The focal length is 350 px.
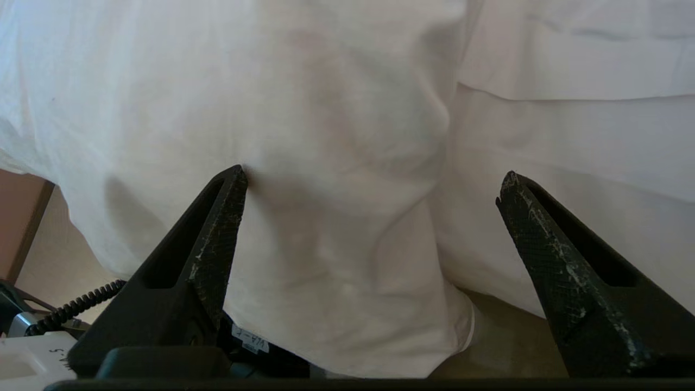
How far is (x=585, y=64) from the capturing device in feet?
0.483

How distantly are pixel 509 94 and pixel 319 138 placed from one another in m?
0.099

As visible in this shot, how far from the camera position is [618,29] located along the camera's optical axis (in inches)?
5.52

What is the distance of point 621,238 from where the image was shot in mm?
149

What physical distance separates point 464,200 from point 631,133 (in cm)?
7.3

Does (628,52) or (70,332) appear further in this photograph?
(70,332)

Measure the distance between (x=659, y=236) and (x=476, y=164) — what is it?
0.078m

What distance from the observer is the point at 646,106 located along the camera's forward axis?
5.44 inches

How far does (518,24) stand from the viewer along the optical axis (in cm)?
15.7

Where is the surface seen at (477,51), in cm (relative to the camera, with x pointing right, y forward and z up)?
(6.1, 16.6, 7.0)

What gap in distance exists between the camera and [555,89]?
152 millimetres

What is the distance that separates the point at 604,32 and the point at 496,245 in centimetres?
10.3

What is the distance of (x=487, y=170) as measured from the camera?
6.65 inches

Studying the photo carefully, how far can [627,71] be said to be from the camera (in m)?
0.140

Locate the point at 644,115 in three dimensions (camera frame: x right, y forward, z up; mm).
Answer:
(118, 139, 34)

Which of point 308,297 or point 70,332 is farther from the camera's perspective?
point 70,332

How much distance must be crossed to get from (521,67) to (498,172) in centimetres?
4.8

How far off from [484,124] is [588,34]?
0.054 metres

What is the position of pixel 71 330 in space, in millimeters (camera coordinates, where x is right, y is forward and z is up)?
(-364, 459, -173)

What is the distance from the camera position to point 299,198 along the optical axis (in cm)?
12.6
